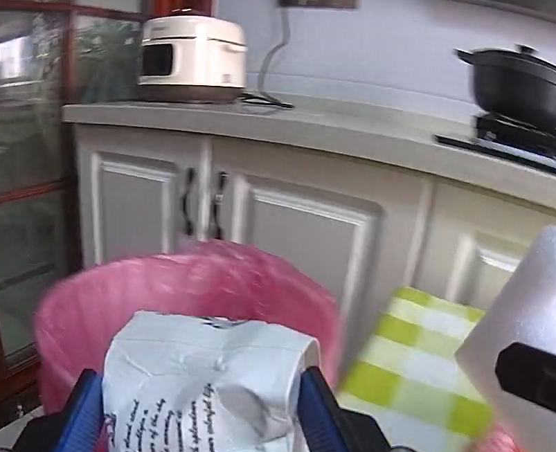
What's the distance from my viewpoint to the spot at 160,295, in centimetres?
The camera is 41.9 cm from the spot at 160,295.
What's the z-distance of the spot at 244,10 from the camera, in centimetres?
Roughly 123.9 cm.
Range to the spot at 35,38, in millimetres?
Depth: 882 mm.
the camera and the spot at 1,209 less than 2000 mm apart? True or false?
True
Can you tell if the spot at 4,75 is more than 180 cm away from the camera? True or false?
False
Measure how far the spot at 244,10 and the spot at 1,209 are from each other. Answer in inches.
About 36.8 in.
